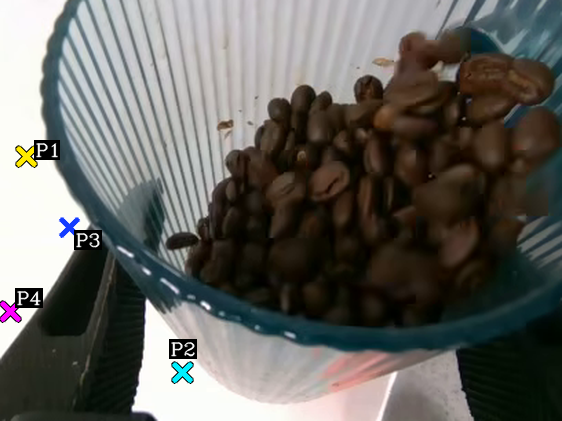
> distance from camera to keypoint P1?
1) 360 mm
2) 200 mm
1) 360 mm
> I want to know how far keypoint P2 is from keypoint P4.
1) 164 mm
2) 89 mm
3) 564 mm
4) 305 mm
1) 164 mm
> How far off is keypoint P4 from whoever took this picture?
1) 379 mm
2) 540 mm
1) 379 mm
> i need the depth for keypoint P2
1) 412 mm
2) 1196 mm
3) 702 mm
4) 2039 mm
1) 412 mm
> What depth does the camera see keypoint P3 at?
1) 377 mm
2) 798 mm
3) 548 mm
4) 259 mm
1) 377 mm
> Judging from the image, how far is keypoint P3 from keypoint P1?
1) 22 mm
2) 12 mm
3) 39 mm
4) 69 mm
4) 69 mm
